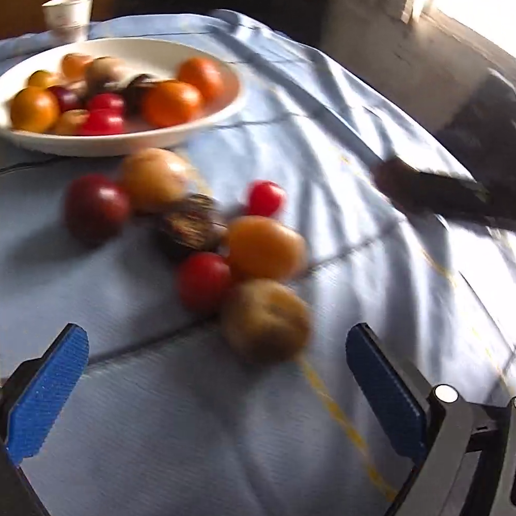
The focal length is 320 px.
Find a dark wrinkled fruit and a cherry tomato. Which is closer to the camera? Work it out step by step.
Dark wrinkled fruit: pixel (190, 226), depth: about 17.7 cm
Cherry tomato: pixel (205, 277), depth: about 15.3 cm
Compare the depths: 15.3 < 17.7
Closer: cherry tomato
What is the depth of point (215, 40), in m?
0.480
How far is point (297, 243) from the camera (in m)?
0.161
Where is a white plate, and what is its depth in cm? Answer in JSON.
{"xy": [147, 56], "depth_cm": 34.6}
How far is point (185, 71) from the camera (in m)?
0.260
